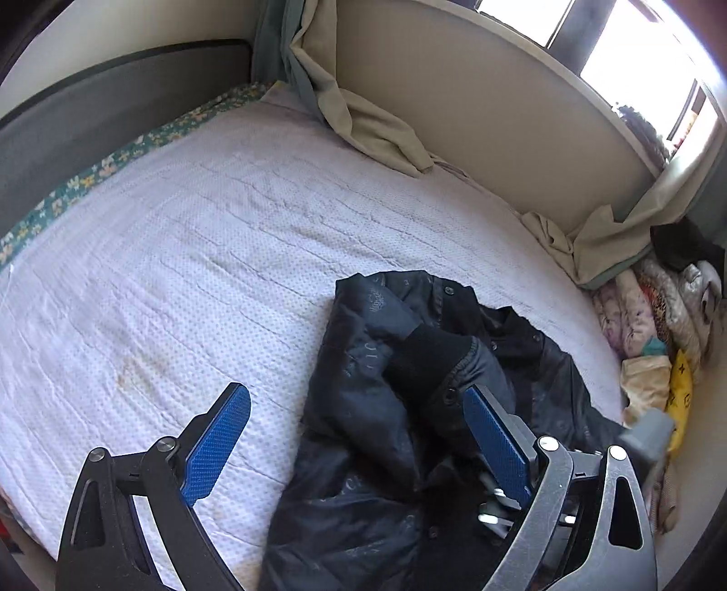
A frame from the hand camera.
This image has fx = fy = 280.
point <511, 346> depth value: 40 centimetres
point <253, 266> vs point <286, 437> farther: point <253, 266>
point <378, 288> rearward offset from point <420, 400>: 7 centimetres
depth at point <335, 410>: 24 centimetres
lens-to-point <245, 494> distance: 21 centimetres
